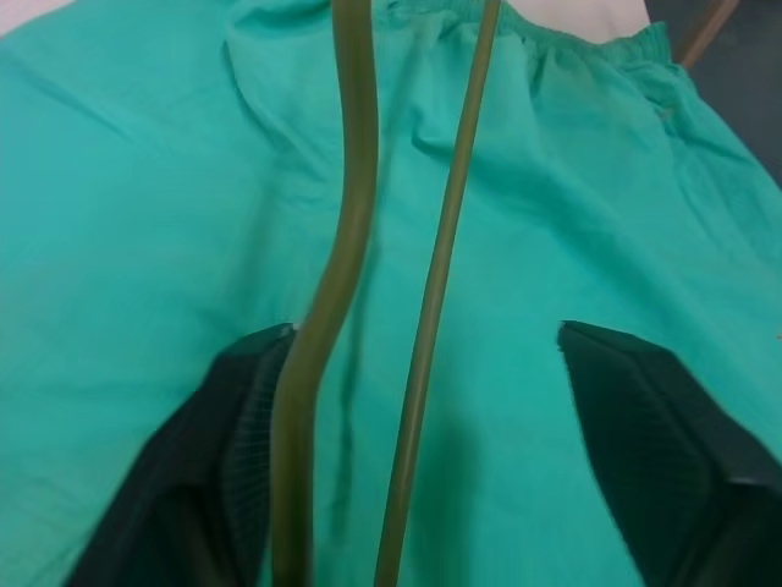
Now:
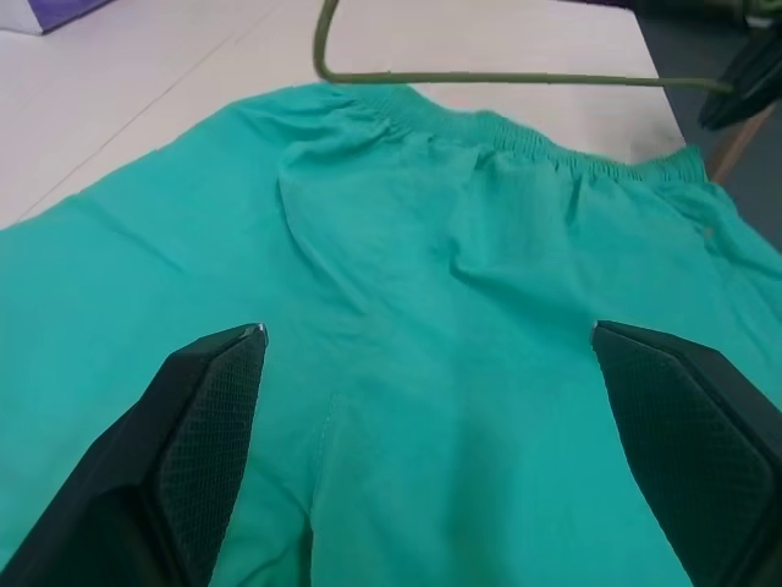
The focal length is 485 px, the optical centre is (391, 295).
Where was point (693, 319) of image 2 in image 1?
[645, 194]
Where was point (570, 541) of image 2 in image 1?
[522, 383]
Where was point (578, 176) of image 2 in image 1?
[544, 52]
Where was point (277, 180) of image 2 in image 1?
[225, 40]
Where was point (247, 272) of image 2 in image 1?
[198, 135]
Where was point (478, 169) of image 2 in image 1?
[442, 39]
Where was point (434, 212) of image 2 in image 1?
[395, 80]
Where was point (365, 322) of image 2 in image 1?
[326, 188]
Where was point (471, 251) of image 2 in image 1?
[433, 121]
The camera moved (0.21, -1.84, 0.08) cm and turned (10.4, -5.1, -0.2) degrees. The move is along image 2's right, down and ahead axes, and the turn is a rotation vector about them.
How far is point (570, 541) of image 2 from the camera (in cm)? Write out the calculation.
Match in image 1: (522, 383)
Lens distortion: small
Corrected for the turn = (522, 383) rotated by (-10.4, 5.1, 0.2) degrees = (578, 483)
Disparity in y = 483 - 541 = -58 px
Pixels from centre = 483 - 295 = 188 px
Depth = (focal length * move down - pixels from centre * move ahead) / disparity = (485 * (-1.84) - 188 * 0.08) / (-58) = (-892.4 - 15.04) / (-58) = -907.44 / (-58) = 15.6 cm
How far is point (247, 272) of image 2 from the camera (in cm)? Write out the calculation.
Match in image 1: (198, 135)
Lens distortion: small
Corrected for the turn = (198, 135) rotated by (-10.4, 5.1, 0.2) degrees = (254, 231)
Disparity in y = 231 - 272 = -41 px
Pixels from centre = 231 - 295 = -64 px
Depth = (focal length * move down - pixels from centre * move ahead) / disparity = (485 * (-1.84) - (-64) * 0.08) / (-41) = (-892.4 - (-5.12)) / (-41) = -887.28 / (-41) = 21.6 cm
